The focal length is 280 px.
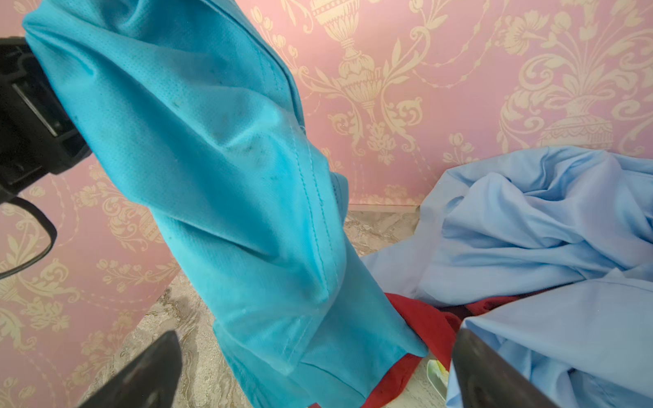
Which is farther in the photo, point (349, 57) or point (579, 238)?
point (349, 57)

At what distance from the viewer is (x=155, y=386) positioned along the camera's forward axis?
8.1 cm

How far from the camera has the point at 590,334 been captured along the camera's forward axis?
9.13 inches

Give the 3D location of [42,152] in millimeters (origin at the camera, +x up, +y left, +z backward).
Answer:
(27, 158, -145)

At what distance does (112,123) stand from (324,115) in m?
0.446

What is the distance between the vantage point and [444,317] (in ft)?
1.035

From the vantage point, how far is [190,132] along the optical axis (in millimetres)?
141

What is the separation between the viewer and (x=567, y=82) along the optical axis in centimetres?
35.3

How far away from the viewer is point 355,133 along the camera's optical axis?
0.541 m

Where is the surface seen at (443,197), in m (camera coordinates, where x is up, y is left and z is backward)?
(0.012, -0.196, -0.476)

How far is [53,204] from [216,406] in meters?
0.542

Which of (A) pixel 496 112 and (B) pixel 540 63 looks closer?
(B) pixel 540 63

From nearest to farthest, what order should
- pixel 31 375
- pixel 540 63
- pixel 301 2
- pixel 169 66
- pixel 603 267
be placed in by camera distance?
pixel 169 66
pixel 603 267
pixel 540 63
pixel 301 2
pixel 31 375

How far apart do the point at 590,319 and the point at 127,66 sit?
0.360 metres

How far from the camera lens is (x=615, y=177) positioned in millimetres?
337

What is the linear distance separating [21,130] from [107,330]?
2.460ft

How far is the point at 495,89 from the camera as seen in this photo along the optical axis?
15.33 inches

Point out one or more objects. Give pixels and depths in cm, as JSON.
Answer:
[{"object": "dark red cloth", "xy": [425, 323], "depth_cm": 32.3}, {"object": "big crumpled pale sky-blue garment", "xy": [557, 224], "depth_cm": 30.1}]
